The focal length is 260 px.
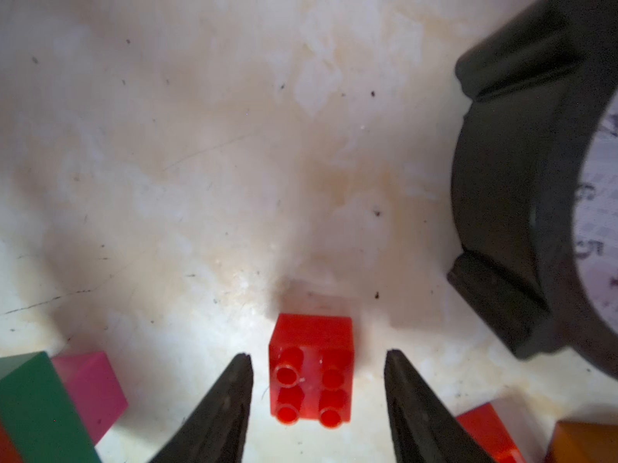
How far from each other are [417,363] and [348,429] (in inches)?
1.84

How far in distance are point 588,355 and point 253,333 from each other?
109 millimetres

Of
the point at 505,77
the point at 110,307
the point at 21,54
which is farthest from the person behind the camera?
the point at 110,307

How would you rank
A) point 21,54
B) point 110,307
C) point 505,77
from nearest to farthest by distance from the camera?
1. point 505,77
2. point 21,54
3. point 110,307

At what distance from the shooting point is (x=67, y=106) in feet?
0.326

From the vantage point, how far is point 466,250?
9.6 centimetres

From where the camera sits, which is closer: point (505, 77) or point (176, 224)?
point (505, 77)

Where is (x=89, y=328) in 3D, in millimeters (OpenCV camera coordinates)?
(-103, 43, 125)

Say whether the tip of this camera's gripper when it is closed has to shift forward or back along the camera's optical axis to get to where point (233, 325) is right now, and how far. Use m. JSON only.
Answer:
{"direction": "forward", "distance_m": 0.022}

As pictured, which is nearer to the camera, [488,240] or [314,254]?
[488,240]

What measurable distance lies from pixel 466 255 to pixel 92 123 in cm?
14.8

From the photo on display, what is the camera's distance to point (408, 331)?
0.111m

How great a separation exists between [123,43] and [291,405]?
0.135m

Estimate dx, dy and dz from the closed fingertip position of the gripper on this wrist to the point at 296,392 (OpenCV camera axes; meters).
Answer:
(-0.007, 0.007, 0.002)

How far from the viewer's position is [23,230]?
0.376 feet

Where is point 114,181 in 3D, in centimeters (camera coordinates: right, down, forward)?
(-7.8, -1.9, 10.5)

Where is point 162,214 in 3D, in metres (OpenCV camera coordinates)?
(-0.060, -0.007, 0.107)

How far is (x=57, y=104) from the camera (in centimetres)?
10.0

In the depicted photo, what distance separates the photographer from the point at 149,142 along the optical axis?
3.94 inches

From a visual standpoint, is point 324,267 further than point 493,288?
Yes

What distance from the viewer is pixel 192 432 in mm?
69

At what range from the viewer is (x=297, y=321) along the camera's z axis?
0.107 m

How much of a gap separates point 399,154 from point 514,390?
4.32 inches

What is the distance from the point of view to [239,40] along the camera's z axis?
89 mm

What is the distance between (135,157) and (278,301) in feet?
0.256

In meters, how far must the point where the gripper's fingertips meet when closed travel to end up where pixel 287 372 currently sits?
0.010

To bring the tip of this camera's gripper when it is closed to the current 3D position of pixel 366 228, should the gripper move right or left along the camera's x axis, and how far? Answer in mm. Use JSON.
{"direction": "right", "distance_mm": 20}
